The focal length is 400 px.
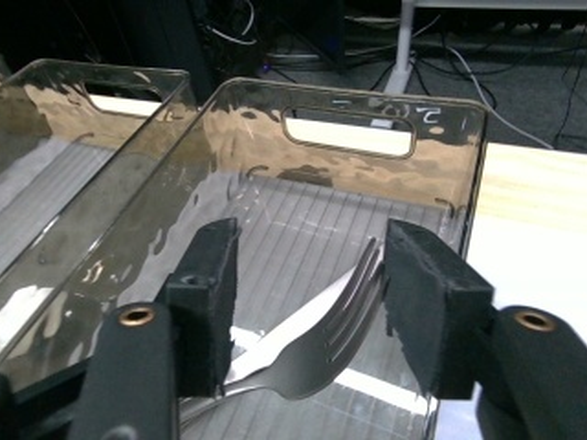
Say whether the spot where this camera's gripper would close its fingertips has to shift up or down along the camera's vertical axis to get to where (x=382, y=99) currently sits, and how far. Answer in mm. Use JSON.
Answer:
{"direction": "up", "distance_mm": 74}

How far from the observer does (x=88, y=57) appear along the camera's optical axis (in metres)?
1.319

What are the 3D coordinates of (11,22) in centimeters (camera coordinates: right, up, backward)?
(-83.5, 58.5, -112.7)

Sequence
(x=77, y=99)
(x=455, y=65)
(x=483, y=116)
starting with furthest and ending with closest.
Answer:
1. (x=455, y=65)
2. (x=77, y=99)
3. (x=483, y=116)

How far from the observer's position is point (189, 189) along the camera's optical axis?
0.243 meters

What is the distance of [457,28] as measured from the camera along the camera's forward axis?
1.737m

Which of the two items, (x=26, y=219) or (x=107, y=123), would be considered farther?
(x=107, y=123)

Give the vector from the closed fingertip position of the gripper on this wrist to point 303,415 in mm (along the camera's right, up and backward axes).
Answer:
(2, -88, -81)

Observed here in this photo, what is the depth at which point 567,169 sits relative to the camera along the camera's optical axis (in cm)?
27.2

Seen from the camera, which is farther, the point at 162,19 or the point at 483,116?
the point at 162,19

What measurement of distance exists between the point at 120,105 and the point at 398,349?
29.1 centimetres

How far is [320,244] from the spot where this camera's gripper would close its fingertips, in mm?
147

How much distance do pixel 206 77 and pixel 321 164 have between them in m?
1.240

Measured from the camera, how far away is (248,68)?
5.099 feet

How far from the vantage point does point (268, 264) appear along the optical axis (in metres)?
0.252

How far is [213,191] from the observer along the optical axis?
10.59 inches

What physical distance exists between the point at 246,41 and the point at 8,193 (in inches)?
54.65

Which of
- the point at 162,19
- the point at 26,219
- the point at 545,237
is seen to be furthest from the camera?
the point at 162,19

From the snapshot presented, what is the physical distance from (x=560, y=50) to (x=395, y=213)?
177.4 cm

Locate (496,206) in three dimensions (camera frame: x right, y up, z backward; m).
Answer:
(0.128, 0.009, -0.259)

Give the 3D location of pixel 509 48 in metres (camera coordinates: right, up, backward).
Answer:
(0.866, 0.692, -1.647)

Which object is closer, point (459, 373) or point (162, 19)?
point (459, 373)

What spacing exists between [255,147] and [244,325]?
129 mm

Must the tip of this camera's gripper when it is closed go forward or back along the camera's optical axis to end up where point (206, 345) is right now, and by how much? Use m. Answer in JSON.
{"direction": "back", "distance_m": 0.038}

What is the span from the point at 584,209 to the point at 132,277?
268 millimetres

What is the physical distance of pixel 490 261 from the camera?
23.6cm

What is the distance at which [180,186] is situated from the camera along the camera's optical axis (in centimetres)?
23.4
